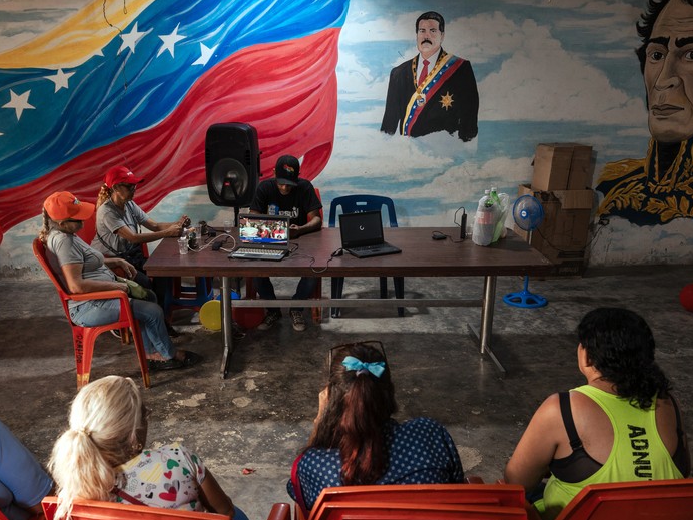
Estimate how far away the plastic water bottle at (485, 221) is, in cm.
419.1
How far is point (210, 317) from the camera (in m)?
4.86
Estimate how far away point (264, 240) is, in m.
4.21
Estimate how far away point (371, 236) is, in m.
4.21
